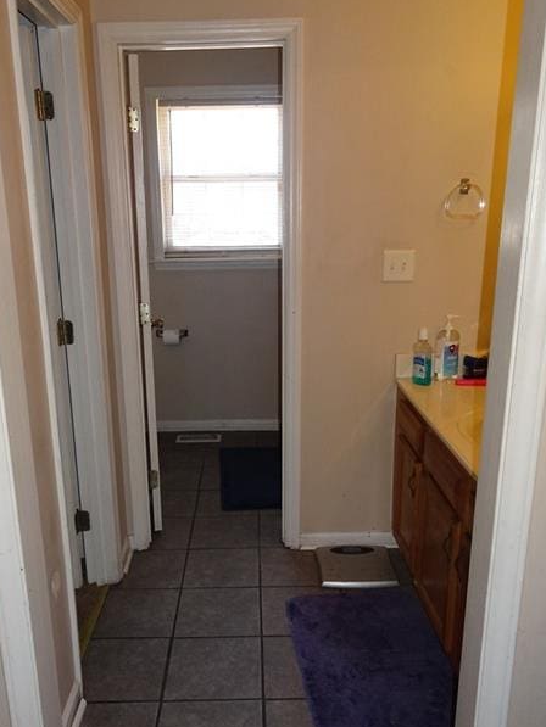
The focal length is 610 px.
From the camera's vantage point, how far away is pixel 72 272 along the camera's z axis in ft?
7.30

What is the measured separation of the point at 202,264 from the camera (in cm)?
412

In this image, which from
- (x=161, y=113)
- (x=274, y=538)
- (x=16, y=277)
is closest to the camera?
(x=16, y=277)

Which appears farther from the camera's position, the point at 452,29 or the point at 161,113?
the point at 161,113

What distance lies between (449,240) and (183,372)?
2274 mm

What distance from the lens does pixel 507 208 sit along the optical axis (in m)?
1.12

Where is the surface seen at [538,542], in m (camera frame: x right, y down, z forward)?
(0.50, 0.34, 1.15)

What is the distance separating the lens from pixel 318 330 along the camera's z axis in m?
2.58

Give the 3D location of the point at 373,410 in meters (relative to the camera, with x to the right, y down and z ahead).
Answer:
(0.43, 0.21, 2.66)

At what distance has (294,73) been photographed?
236 centimetres

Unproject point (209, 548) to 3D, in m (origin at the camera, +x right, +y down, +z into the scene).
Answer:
(-0.30, 0.87, 2.79)

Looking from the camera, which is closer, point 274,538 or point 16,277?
point 16,277

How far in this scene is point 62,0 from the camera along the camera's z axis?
1962 mm

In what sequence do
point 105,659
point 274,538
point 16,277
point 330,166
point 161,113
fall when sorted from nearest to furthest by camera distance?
point 16,277 → point 105,659 → point 330,166 → point 274,538 → point 161,113

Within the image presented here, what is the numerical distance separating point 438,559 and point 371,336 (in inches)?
38.0

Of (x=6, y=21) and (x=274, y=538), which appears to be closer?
(x=6, y=21)

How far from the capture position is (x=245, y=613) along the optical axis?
2311mm

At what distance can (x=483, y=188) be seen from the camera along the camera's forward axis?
2.51m

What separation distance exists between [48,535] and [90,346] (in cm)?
88

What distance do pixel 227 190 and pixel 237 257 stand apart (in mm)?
436

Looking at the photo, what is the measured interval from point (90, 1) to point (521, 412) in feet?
7.19

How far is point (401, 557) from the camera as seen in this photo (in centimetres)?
270

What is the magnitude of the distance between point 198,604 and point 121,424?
2.73 ft
